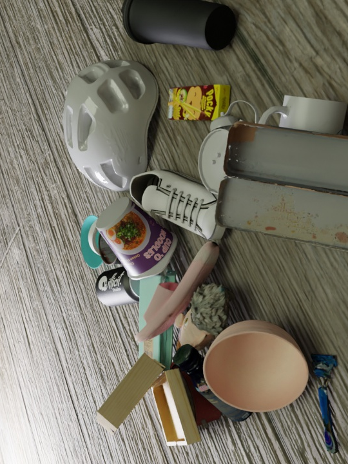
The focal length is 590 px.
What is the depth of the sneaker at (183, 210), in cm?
107.1
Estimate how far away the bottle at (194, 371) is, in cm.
95.5
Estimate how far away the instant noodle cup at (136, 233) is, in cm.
111.2
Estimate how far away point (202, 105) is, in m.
1.044
